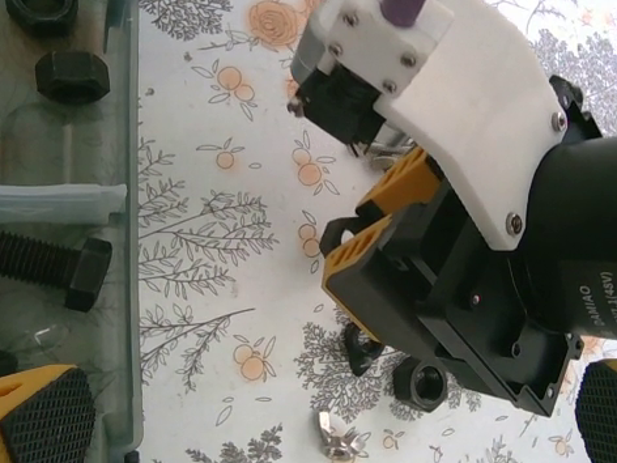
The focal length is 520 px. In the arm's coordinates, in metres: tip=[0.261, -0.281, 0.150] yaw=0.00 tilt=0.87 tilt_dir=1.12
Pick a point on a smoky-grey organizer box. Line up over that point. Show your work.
Smoky-grey organizer box: pixel (8, 160)
Where the gripper would land: (184, 376)
Offset right in the image ~ -0.076 m
Offset up in the image ~ 0.082 m
Image right, in the arm's axes = (cos(yaw), sin(yaw)) = (cos(0.00), sin(0.00)) = (1.000, 0.000)
Image up, in the arm's axes = (-sin(yaw), cos(yaw)) = (0.000, 1.000)
Move = offset right * image right + offset up * image up = -0.076 * (1.000, 0.000) + 0.082 * (0.000, 1.000) = (-0.076, 0.082) m
Goal = tip + move = (0.261, -0.281) + (-0.076, 0.082) = (0.185, -0.199) m
Distance to move = sqrt((-0.076)**2 + 0.082**2) = 0.112 m
Lined up to begin with (within 0.02 m)? 0.112 >= 0.02, so no
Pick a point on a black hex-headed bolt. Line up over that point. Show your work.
Black hex-headed bolt: pixel (11, 255)
Where the gripper would land: (184, 376)
Offset right in the image ~ -0.067 m
Offset up in the image ~ 0.041 m
Image right, in the arm's axes = (cos(yaw), sin(yaw)) = (cos(0.00), sin(0.00)) = (1.000, 0.000)
Image up, in the arm's axes = (-sin(yaw), cos(yaw)) = (0.000, 1.000)
Move = offset right * image right + offset up * image up = -0.067 * (1.000, 0.000) + 0.041 * (0.000, 1.000) = (-0.067, 0.041) m
Goal = tip + move = (0.261, -0.281) + (-0.067, 0.041) = (0.194, -0.240) m
Distance to move = sqrt((-0.067)**2 + 0.041**2) = 0.079 m
Lined up to begin with (within 0.02 m)? 0.079 >= 0.02, so no
